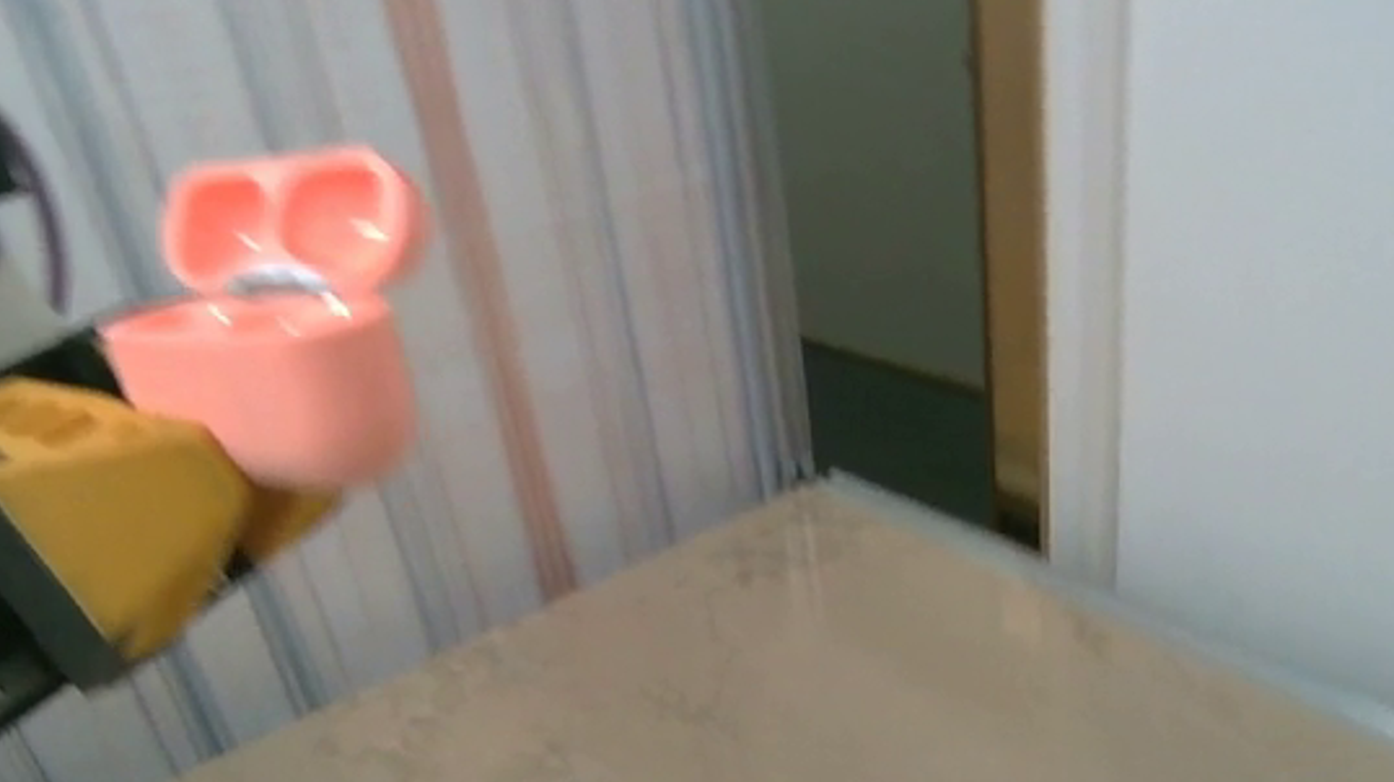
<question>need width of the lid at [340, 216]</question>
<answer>2 centimetres</answer>
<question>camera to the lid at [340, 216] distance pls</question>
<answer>17 centimetres</answer>
